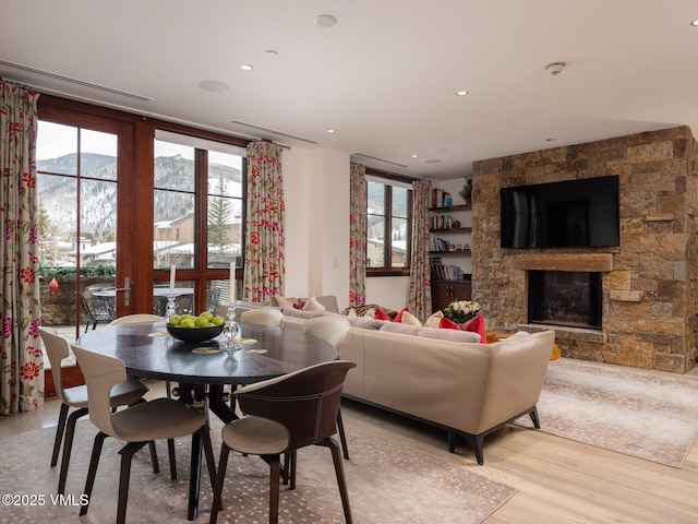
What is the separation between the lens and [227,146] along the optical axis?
524cm

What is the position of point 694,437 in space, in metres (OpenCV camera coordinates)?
(2.42, 1.23, 3.16)

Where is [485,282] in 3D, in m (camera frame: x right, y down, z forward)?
(2.01, 0.30, 6.61)

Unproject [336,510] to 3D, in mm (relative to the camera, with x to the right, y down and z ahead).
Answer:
(-60, 1190, 2158)

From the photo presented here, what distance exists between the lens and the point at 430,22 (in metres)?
2.82

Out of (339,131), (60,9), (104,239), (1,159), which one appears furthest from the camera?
(339,131)

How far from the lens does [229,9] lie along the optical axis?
2688mm

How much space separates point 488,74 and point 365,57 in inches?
40.3

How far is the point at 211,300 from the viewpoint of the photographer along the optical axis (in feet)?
17.0

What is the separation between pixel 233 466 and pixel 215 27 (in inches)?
107

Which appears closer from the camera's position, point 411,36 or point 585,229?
point 411,36

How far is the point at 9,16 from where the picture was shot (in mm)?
2787

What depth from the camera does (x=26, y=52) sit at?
10.7ft

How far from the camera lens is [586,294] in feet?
19.3

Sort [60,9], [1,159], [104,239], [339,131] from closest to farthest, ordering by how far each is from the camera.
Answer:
[60,9], [1,159], [104,239], [339,131]

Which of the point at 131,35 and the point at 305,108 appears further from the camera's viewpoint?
the point at 305,108

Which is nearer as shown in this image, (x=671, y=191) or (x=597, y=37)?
(x=597, y=37)

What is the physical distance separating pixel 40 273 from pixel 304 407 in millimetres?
3409

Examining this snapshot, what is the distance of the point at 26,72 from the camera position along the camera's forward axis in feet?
11.8

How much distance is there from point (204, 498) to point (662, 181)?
18.2ft

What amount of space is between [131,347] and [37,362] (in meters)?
2.15

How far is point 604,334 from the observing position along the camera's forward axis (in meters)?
5.46

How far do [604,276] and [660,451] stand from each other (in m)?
3.02
